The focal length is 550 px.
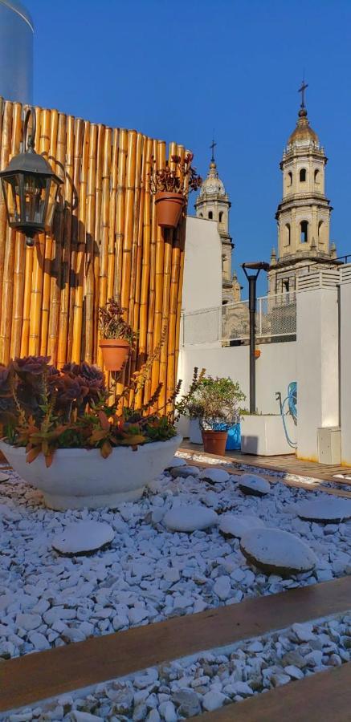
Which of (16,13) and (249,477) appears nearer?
(249,477)

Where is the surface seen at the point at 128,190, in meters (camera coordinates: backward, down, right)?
(-3.96, -1.23, -0.34)

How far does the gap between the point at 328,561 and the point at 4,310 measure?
260cm

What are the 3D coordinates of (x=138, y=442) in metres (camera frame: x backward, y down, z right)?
(-2.09, 0.31, -0.14)

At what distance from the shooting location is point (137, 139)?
13.1 feet

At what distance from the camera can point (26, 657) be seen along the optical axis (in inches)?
42.4

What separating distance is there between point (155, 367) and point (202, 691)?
10.3 feet

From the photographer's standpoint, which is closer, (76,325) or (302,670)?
(302,670)

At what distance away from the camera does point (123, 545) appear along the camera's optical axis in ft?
5.90

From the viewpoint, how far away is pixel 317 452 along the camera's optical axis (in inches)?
249

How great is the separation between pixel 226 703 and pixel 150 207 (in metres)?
3.59

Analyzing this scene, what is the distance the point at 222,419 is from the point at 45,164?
4.68 m

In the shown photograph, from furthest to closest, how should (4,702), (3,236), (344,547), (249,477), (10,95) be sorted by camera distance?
(10,95) → (3,236) → (249,477) → (344,547) → (4,702)

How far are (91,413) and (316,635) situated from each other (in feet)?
4.46

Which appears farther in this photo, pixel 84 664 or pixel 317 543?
pixel 317 543

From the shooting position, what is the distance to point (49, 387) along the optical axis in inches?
91.4

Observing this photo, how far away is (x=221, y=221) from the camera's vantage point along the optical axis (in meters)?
31.6

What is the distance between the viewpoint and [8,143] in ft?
11.7

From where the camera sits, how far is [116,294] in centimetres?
390

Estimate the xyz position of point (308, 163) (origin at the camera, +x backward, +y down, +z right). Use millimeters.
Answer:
(-28453, -10258, 6866)

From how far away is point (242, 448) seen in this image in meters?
7.19

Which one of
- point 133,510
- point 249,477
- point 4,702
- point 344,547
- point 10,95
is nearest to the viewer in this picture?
point 4,702

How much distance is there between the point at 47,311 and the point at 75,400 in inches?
58.6
